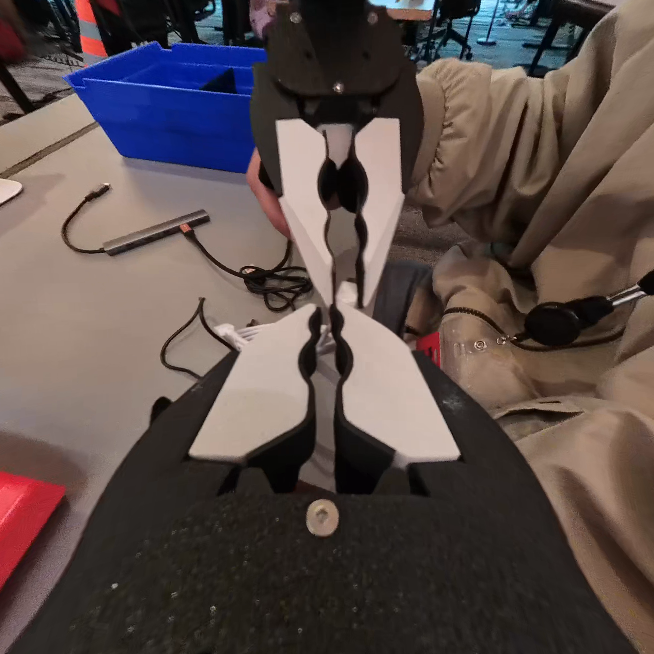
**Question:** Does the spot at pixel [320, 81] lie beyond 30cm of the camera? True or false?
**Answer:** False

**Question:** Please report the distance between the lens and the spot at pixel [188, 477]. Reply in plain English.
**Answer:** 5.9cm, roughly.

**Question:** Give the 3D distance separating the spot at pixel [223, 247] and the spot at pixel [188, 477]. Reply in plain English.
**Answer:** Looks like 31.3cm.

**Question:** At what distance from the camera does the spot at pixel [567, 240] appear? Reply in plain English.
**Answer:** 25.0cm or so.

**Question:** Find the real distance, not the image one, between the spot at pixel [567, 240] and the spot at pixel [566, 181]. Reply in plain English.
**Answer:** Estimated: 5.1cm.

